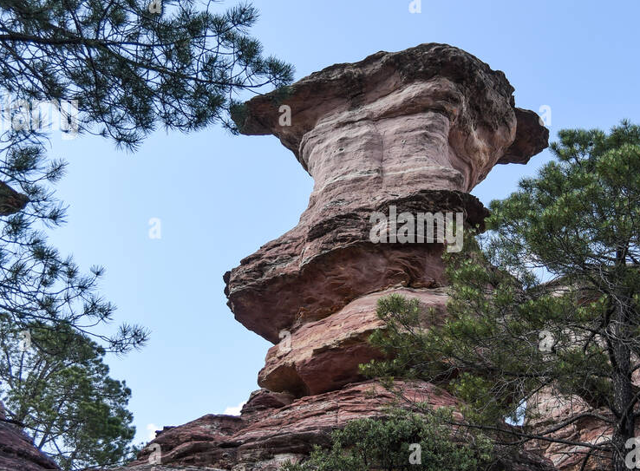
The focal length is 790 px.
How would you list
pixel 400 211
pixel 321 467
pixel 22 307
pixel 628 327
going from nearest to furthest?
pixel 22 307 → pixel 321 467 → pixel 628 327 → pixel 400 211

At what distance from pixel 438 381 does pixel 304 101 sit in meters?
14.9

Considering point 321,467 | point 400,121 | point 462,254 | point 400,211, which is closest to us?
point 321,467

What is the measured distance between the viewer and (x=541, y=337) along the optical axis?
1443cm

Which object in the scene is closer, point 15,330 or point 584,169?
point 15,330

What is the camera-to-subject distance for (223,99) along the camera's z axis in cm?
1061

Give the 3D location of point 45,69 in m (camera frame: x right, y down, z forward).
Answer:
(-3.35, -2.03, 10.38)

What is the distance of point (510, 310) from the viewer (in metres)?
14.6

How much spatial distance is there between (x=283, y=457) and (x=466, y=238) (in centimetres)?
596

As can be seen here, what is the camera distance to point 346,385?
2019cm

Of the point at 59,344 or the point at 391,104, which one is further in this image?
the point at 391,104

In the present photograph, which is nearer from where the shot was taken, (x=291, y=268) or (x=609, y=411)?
(x=609, y=411)

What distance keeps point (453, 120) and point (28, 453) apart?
17.9m

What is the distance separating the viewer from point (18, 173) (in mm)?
9238

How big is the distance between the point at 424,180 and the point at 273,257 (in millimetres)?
5259

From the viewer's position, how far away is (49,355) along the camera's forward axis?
1025 centimetres

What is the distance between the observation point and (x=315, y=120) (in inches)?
1188

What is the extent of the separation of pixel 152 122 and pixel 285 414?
1049cm

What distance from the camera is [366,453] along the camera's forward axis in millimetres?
11788

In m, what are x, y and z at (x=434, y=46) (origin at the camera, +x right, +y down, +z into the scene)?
(4.14, -6.82, 28.67)

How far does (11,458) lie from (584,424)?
13912 mm

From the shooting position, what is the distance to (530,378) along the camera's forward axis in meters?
14.6

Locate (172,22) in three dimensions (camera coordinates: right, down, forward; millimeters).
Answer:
(-1849, -2693, 10520)
